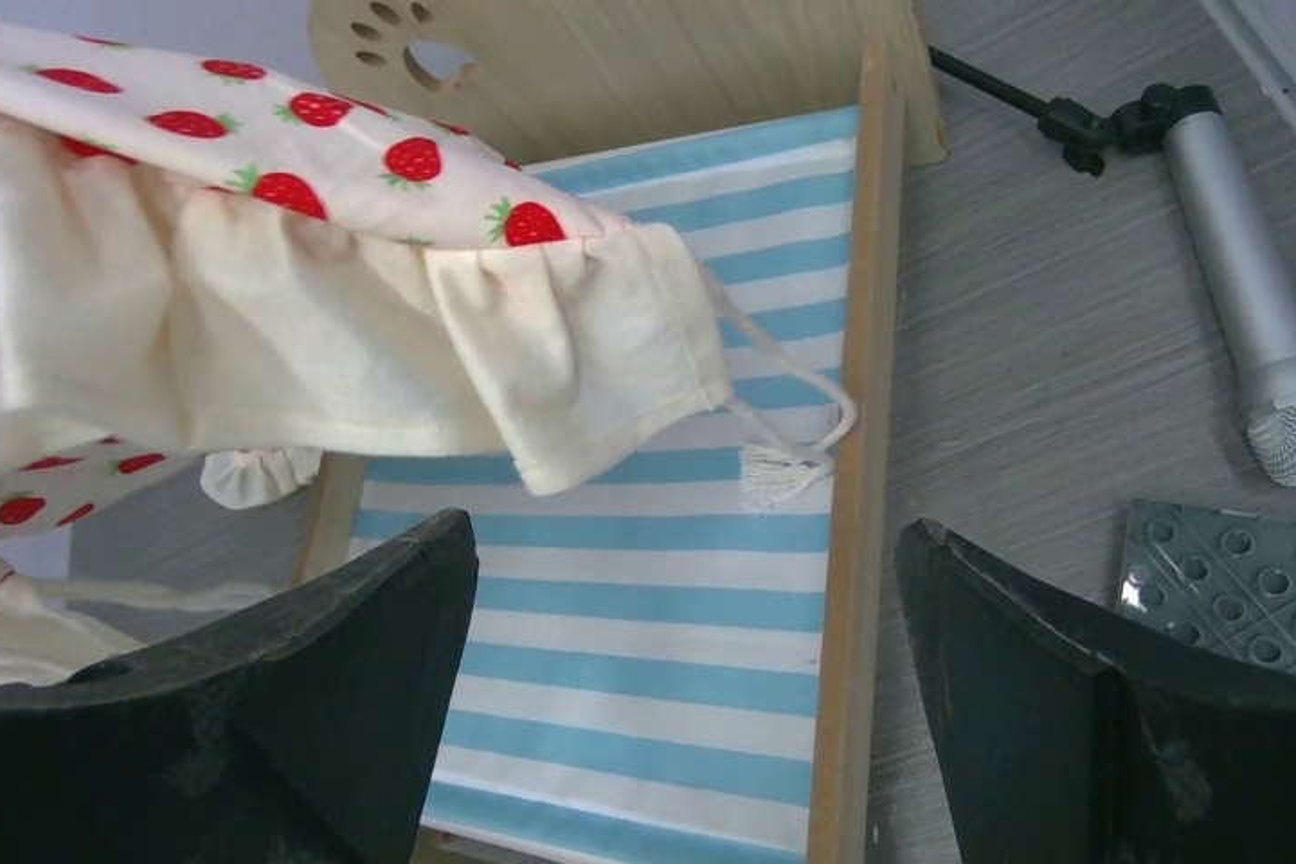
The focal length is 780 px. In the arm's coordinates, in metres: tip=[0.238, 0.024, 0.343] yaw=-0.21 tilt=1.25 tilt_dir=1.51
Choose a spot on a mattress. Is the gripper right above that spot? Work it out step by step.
Mattress: pixel (627, 751)
Going straight down, the gripper lands at: (937, 655)
Offset right in the picture ≈ -0.147 m
Offset up in the picture ≈ -0.049 m
Picture right, in the arm's axes = (cos(yaw), sin(yaw)) = (cos(-0.21), sin(-0.21)) = (0.978, -0.208)
Picture up, in the arm's axes = (-sin(yaw), cos(yaw)) = (0.208, 0.978)
Move = offset right × picture right + offset up × picture up = -0.147 × (0.978, -0.208) + (-0.049) × (0.208, 0.978) = (-0.154, -0.017) m
Goal = tip + move = (0.238, 0.024) + (-0.154, -0.017) = (0.084, 0.007) m
Distance to move = √((-0.154)² + (-0.017)²) = 0.155 m
Lined up (within 0.02 m)? 0.155 ≥ 0.02, so no
